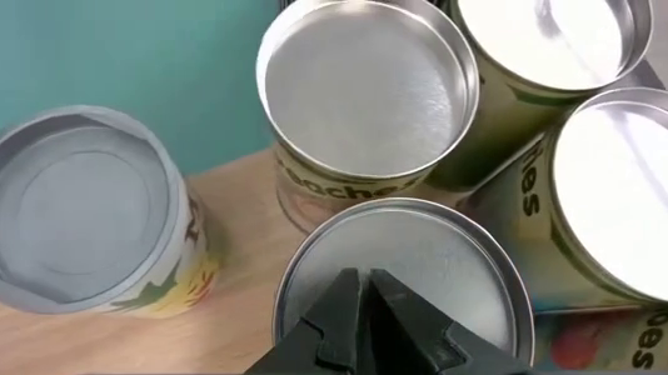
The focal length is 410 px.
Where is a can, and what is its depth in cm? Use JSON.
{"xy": [80, 220], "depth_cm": 12.3}
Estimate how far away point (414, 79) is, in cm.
12.1
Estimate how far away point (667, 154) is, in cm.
12.1
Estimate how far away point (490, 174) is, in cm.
18.2
